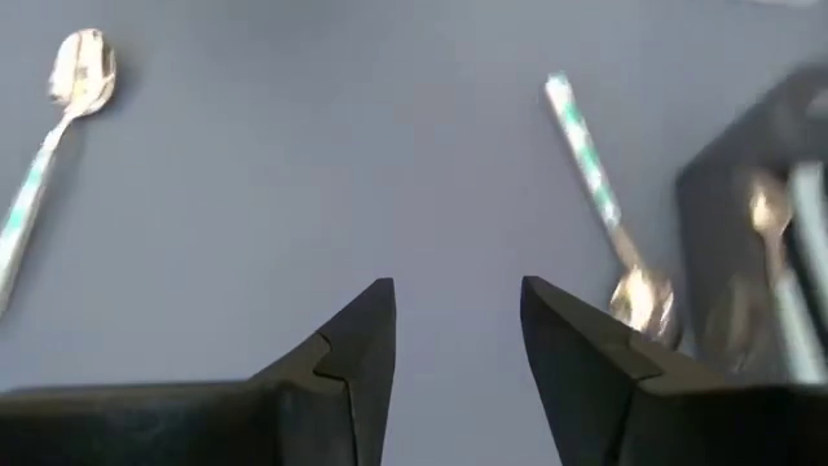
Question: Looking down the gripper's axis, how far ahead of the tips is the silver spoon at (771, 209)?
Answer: 0.136 m.

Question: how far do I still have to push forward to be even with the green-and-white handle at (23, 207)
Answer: I'd say 0.136 m.

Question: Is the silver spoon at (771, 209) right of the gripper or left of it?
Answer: Right for the silver spoon at (771, 209).

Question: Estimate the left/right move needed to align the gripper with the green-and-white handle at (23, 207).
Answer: Approximately 0.236 m to the left.

